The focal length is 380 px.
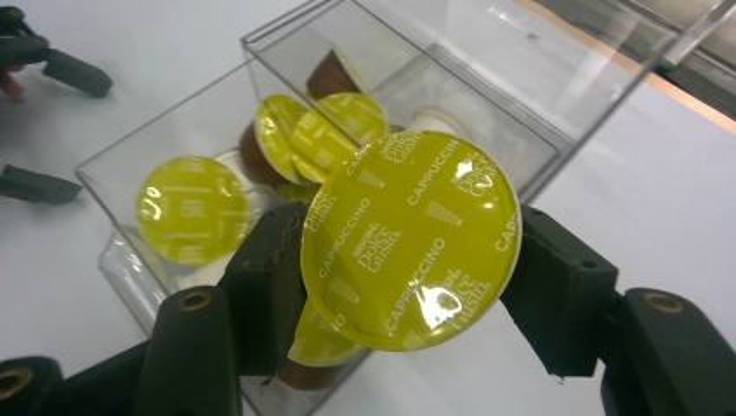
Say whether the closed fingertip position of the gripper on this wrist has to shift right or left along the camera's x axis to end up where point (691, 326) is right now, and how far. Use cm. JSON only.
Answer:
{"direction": "right", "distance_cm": 4.0}

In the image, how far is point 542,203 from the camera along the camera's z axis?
28.3 centimetres

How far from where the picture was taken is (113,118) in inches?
11.67

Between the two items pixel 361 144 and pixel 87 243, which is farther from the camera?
pixel 87 243

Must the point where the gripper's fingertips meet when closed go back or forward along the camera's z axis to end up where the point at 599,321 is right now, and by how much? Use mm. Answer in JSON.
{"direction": "back", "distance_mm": 45}

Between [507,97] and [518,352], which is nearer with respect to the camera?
[518,352]

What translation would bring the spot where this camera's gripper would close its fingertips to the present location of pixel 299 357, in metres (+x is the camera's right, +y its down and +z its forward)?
(-0.034, 0.047, 0.027)

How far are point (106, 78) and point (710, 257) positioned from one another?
47.4 centimetres

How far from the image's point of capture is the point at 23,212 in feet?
0.844

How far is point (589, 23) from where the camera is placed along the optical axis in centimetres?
38.0

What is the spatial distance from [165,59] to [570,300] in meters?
0.367

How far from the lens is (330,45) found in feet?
0.734

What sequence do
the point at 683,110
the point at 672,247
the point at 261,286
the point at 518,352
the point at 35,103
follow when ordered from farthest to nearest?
the point at 683,110 > the point at 35,103 > the point at 672,247 > the point at 518,352 > the point at 261,286

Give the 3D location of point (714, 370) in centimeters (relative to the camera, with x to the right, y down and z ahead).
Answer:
(4.6, 2.1, 4.9)

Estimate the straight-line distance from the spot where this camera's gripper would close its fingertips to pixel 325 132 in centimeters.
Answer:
10.5

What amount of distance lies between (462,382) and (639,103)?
295mm

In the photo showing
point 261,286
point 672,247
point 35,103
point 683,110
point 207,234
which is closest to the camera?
point 261,286

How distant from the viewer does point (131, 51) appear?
0.330 meters

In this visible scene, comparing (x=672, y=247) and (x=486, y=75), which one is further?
(x=486, y=75)

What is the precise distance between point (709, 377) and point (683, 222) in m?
0.304

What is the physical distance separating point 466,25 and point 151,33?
0.296 meters

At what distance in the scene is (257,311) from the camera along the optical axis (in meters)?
0.068

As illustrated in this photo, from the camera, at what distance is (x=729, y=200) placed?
0.960ft

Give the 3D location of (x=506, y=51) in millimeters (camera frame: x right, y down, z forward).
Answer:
(132, -150, 355)

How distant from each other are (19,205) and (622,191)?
441mm

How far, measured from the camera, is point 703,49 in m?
1.440

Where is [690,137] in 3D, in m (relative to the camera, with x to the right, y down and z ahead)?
(0.277, -0.061, 0.320)
